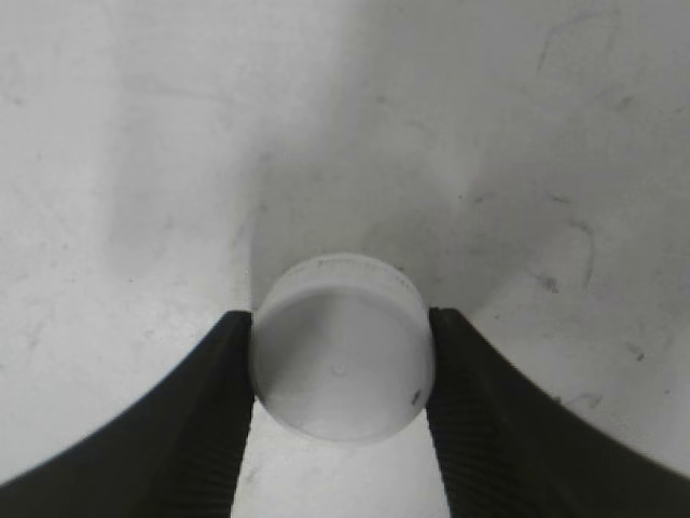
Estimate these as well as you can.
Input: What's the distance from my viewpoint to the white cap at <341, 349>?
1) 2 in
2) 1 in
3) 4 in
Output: 3)
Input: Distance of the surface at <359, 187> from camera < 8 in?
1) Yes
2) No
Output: 1)
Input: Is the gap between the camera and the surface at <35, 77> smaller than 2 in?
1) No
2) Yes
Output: 1)
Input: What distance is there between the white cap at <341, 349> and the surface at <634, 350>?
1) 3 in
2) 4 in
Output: 1)
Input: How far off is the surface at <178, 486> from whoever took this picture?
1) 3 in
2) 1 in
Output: 1)
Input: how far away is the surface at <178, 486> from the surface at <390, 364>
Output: 2 in
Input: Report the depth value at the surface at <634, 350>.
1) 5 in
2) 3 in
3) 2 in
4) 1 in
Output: 1)
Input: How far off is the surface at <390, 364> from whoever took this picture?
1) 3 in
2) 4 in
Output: 2)
